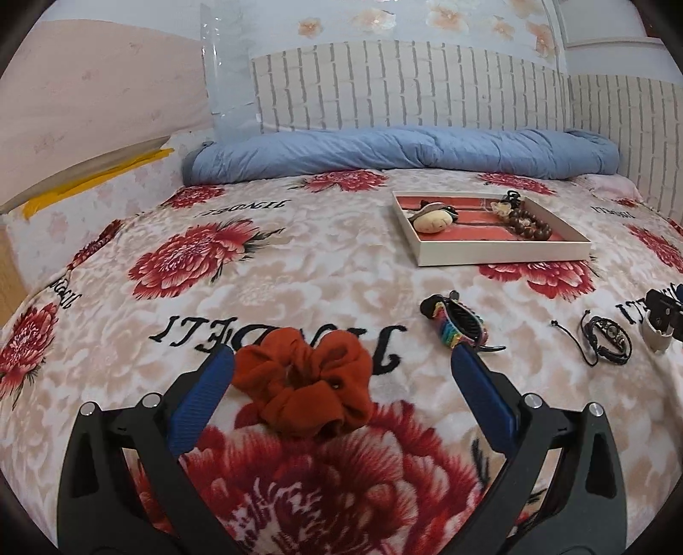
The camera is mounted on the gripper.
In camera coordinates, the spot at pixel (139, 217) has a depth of 67.1 cm.
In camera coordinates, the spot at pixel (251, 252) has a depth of 39.5 cm.
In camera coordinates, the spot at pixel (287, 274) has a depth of 33.8 cm.
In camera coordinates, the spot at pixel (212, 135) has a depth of 111.9 cm.
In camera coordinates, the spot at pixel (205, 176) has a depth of 92.6 cm.
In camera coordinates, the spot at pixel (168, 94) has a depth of 73.6 cm.
